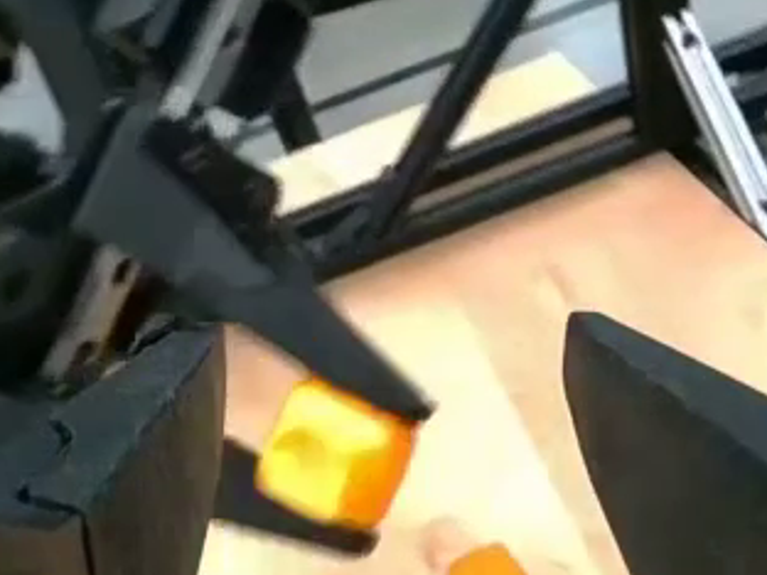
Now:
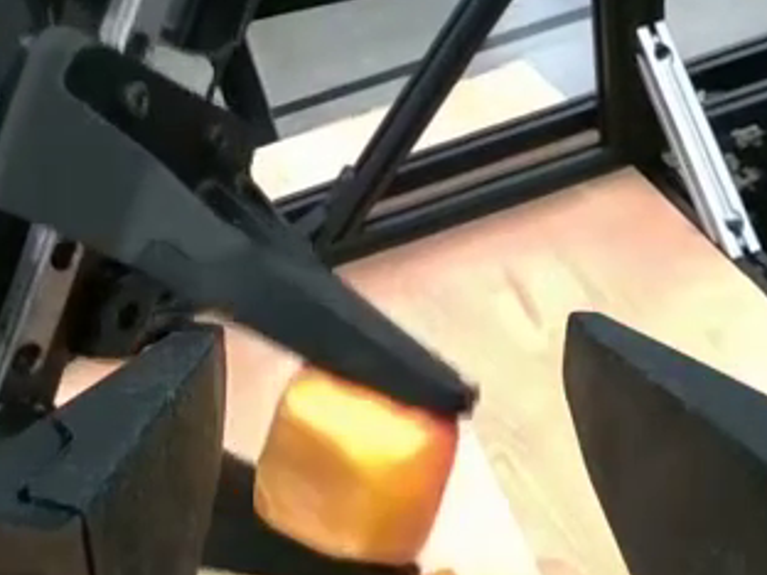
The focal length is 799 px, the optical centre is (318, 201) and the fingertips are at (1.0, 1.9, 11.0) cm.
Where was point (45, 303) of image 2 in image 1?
[105, 310]
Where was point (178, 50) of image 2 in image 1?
[230, 112]
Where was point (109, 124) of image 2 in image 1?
[172, 178]
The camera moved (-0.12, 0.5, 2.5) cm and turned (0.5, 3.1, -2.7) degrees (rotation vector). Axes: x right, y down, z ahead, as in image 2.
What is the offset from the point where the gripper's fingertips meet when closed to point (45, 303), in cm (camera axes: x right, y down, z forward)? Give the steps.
Match in image 1: (105, 310)
Lens distortion: small
Without the rotation = (105, 310) rotated by (-0.5, -3.1, 2.7) degrees = (53, 308)
Shift in x = 53 − 45 = 8 px, too small to triangulate
Estimated depth ≈ 14.5 cm
Right of the camera = (x − centre x) × depth ÷ focal length = (45 − 318) × 14.5 ÷ 799 = -5.0 cm
Down from the camera = (y − centre y) × depth ÷ focal length = (303 − 201) × 14.5 ÷ 799 = 1.9 cm
Offset = (right, down, depth) − fingertips = (-5.0, 1.9, 14.5) − (1.0, 1.9, 11.0) = (-6.0, 0.0, 3.5) cm
Between the fingers? no
